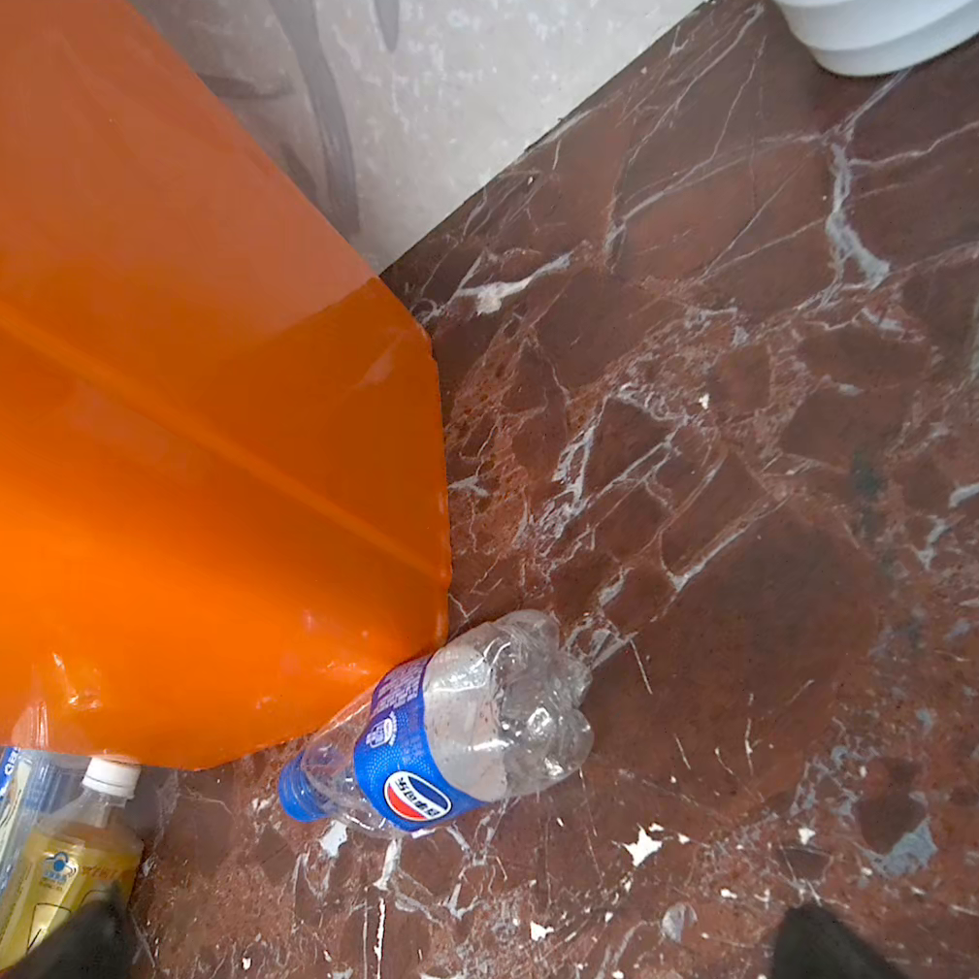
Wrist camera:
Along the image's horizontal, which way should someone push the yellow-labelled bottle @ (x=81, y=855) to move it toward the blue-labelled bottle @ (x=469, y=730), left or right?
right
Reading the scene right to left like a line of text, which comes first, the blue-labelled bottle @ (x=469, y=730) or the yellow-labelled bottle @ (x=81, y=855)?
the blue-labelled bottle
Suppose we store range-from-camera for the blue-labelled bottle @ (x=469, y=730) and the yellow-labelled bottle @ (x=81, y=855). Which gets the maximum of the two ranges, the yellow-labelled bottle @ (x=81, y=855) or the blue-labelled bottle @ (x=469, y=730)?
the yellow-labelled bottle
